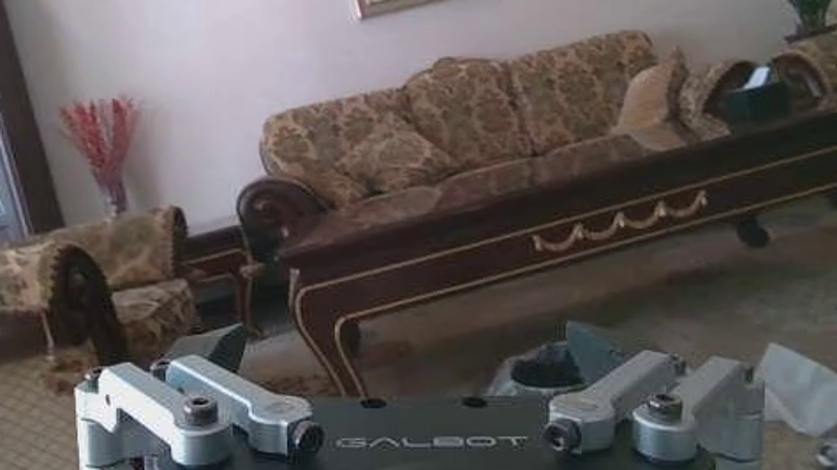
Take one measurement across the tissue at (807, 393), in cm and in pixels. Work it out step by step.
Actual size: about 13.1 cm
Edge pixels: (791, 428), (821, 364)
Size in the image = sqrt((821 - 791)^2 + (428 - 364)^2) = 71 px
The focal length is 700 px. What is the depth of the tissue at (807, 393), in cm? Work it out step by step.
Depth = focal length * actual size / size in the image = 700 * 13.1 / 71 = 129.2 cm
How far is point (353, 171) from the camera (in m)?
3.25
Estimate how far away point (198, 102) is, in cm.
370.2
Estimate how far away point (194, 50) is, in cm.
369.0
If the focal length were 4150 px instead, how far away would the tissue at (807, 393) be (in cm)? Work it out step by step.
Depth = focal length * actual size / size in the image = 4150 * 13.1 / 71 = 765.7 cm
